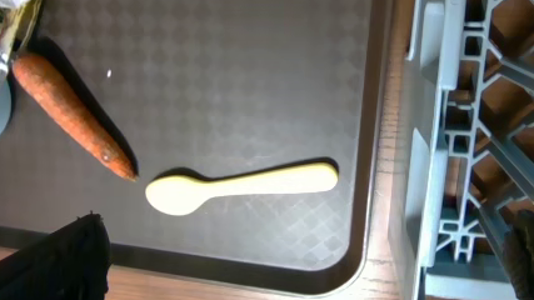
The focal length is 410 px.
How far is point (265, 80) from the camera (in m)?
0.30
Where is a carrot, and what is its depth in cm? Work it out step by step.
Pixel: (44, 83)
Endpoints: (19, 57), (135, 179)
Span in pixels = sqrt((135 - 19)^2 + (179 - 57)^2) = 168 px
True span: about 12.7 cm
Distance = focal length * true span / span in pixels = 410 * 12.7 / 168 = 31.0 cm
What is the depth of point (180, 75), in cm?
31.0
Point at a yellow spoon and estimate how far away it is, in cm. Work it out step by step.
Pixel: (176, 194)
Endpoints: (147, 197), (335, 181)
Span in pixels = sqrt((335 - 147)^2 + (197 - 181)^2) = 189 px
True span: about 15.6 cm
Distance = focal length * true span / span in pixels = 410 * 15.6 / 189 = 33.8 cm
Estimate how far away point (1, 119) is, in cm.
32.8
